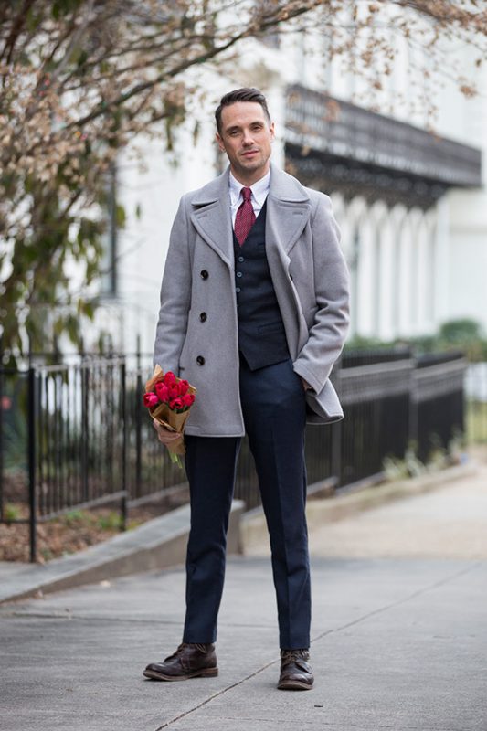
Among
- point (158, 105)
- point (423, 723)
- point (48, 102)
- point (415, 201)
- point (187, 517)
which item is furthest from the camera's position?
point (415, 201)

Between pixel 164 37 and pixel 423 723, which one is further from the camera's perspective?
pixel 164 37

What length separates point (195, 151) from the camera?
2653cm

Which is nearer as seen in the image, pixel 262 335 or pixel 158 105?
pixel 262 335

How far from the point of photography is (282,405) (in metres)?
7.59

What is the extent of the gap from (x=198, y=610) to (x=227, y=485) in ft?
1.45

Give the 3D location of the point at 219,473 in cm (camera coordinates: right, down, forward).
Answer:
(-8, 37, 777)

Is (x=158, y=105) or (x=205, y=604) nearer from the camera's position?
(x=205, y=604)

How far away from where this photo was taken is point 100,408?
13.7m

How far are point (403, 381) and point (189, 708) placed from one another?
14.2 m

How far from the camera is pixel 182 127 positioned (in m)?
14.5

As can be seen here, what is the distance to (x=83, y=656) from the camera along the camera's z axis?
8.50m

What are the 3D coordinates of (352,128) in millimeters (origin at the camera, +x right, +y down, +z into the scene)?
(1855, -4046, 38997)

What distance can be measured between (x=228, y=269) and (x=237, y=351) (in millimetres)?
277

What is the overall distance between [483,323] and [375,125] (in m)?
15.2

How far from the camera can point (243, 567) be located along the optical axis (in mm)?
13278

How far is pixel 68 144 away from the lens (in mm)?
11464

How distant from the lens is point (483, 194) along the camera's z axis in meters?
55.6

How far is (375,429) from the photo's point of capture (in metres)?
20.1

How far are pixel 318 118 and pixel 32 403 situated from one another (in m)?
21.8

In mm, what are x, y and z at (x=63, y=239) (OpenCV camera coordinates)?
(-1091, -762, 13855)

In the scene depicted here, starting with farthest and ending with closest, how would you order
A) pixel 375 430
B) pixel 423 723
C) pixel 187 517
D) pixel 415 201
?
1. pixel 415 201
2. pixel 375 430
3. pixel 187 517
4. pixel 423 723

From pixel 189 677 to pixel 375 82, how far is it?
4.84 meters
